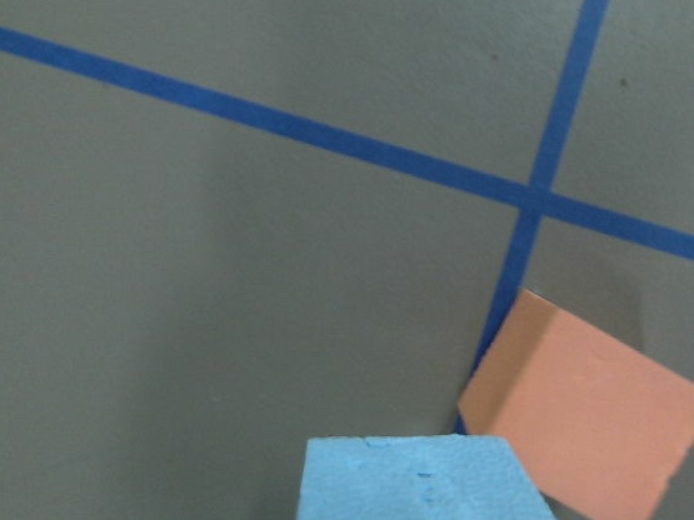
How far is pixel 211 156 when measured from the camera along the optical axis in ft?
0.867

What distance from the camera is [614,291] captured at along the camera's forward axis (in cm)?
25.4

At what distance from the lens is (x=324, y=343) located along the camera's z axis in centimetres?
26.6

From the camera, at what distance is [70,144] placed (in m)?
0.268

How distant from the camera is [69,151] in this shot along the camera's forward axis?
268 mm

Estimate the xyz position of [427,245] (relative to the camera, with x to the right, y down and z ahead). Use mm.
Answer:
(36, -6, 259)

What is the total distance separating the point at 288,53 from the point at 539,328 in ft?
0.524

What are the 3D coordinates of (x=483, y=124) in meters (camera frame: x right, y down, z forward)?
(0.060, -0.060, 0.254)

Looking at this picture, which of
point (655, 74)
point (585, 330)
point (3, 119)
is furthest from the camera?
point (3, 119)

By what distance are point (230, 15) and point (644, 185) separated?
0.198 meters

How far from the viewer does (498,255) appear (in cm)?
25.7

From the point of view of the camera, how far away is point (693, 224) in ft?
0.818

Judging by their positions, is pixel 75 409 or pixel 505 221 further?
pixel 75 409

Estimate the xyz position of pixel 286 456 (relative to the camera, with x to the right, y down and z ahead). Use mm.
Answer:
(-28, 93, 271)

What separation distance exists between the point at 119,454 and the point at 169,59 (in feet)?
0.609

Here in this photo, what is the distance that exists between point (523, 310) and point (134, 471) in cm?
19.7

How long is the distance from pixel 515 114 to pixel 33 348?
0.812 feet

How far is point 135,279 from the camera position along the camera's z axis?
271 mm

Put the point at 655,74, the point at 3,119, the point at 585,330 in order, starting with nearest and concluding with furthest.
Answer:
the point at 585,330 < the point at 655,74 < the point at 3,119

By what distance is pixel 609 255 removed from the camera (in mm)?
253

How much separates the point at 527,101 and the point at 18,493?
30.3 cm

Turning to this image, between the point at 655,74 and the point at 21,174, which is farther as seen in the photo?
the point at 21,174

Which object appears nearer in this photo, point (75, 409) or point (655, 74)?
point (655, 74)
